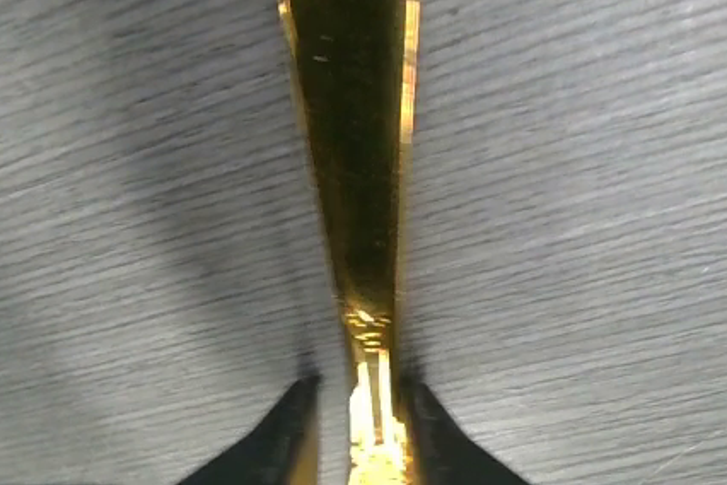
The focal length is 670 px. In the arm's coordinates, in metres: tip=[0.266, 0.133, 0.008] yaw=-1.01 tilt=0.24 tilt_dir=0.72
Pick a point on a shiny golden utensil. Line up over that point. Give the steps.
Shiny golden utensil: at (347, 5)
Spot straight below the gripper: (362, 400)
Offset right in the image: about -0.002 m
Offset up in the image: about 0.082 m
Image right, in the arm's axes = (cos(yaw), sin(yaw)) = (cos(-1.01), sin(-1.01)) = (0.532, -0.847)
Image up, in the arm's axes = (-sin(yaw), cos(yaw)) = (0.847, 0.532)
Move = offset right * image right + offset up * image up = -0.002 * (0.532, -0.847) + 0.082 * (0.847, 0.532) = (0.068, 0.045) m
Target = tip + move = (0.266, 0.133) + (0.068, 0.045) = (0.334, 0.178) m
Distance to move = sqrt(0.068^2 + 0.045^2) = 0.082 m
Lined up before the move (within 0.02 m)? 0.082 >= 0.02, so no
